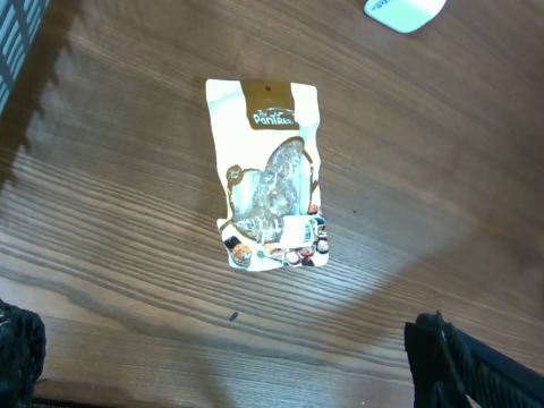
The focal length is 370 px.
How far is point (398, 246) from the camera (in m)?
0.527
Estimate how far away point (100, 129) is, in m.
0.391
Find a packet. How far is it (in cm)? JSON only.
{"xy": [263, 111], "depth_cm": 42.8}
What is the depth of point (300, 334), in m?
0.476
